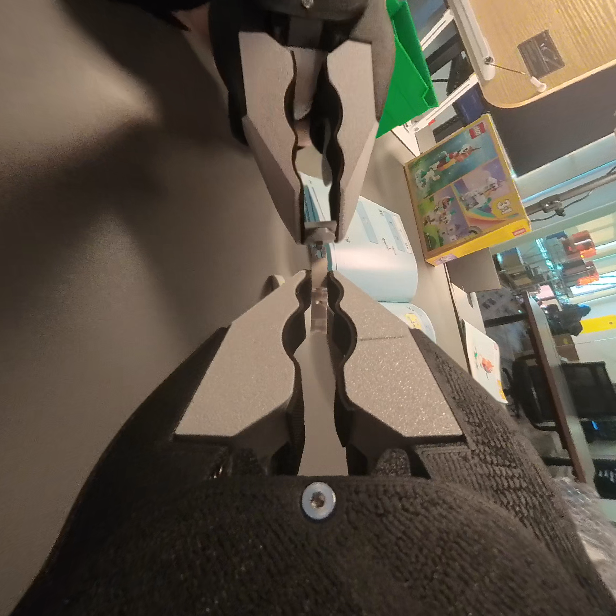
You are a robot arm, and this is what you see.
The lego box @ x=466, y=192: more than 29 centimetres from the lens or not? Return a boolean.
true
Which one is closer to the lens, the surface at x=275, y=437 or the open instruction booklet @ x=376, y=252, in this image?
the surface at x=275, y=437
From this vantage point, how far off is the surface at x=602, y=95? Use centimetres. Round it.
144 centimetres
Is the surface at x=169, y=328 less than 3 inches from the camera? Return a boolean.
false
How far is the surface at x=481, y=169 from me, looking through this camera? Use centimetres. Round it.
41 centimetres
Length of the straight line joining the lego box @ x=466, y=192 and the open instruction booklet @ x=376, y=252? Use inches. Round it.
10 inches
